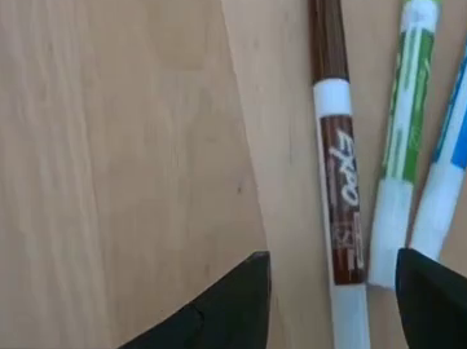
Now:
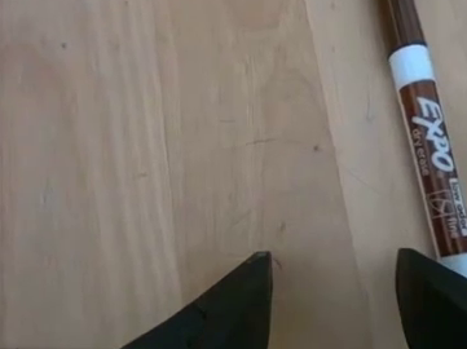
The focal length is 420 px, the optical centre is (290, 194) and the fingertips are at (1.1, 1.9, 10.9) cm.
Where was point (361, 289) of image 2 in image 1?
[280, 321]
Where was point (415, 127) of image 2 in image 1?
[330, 157]
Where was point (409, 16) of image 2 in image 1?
[336, 50]
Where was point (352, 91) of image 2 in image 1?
[275, 127]
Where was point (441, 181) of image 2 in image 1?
[347, 214]
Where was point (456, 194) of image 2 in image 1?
[357, 227]
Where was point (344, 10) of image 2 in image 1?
[267, 48]
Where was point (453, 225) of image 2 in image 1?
[352, 256]
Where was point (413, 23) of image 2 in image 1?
[338, 58]
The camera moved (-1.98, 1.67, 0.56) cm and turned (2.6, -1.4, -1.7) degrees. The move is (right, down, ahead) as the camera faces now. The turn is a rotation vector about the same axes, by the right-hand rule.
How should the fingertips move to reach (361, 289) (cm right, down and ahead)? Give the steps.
Match in image 1: (280, 321)
Lens distortion: small
With the camera's turn undone = (280, 321) rotated by (-2.6, 1.4, 1.7) degrees = (286, 342)
Parallax in x = 286 - 361 = -75 px
Pixels from centre = 286 - 290 = -4 px
Depth = (focal length × move right - pixels from centre × move ahead) / parallax = (420 × (-1.98) - (-4) × 0.56) / (-75) = (-831.6 - (-2.24)) / (-75) = -829.36 / (-75) = 11.1 cm
Right of the camera = (x - centre x) × depth / focal length = (361 - 290) × 11.1 / 420 = 1.9 cm
Down from the camera = (y - centre y) × depth / focal length = (289 - 194) × 11.1 / 420 = 2.5 cm
From the fingertips = (right, down, depth) - fingertips = (1.9, 2.5, 11.1) - (1.1, 1.9, 10.9) = (0.8, 0.6, 0.2) cm
Is that point where the fingertips would close? yes
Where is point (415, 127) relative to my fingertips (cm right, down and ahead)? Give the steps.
Match in image 1: (330, 157)
Lens distortion: small
With the camera's turn undone = (330, 157) rotated by (-2.6, 1.4, 1.7) degrees = (341, 177)
Parallax in x = 341 - 415 = -74 px
Pixels from centre = 341 - 290 = 51 px
Depth = (focal length × move right - pixels from centre × move ahead) / parallax = (420 × (-1.98) - 51 × 0.56) / (-74) = (-831.6 - 28.56) / (-74) = -860.16 / (-74) = 11.6 cm
Right of the camera = (x - centre x) × depth / focal length = (415 - 290) × 11.6 / 420 = 3.5 cm
Down from the camera = (y - centre y) × depth / focal length = (127 - 194) × 11.6 / 420 = -1.9 cm
From the fingertips = (right, down, depth) - fingertips = (3.5, -1.9, 11.6) - (1.1, 1.9, 10.9) = (2.4, -3.8, 0.7) cm
Is that point where the fingertips would close? no
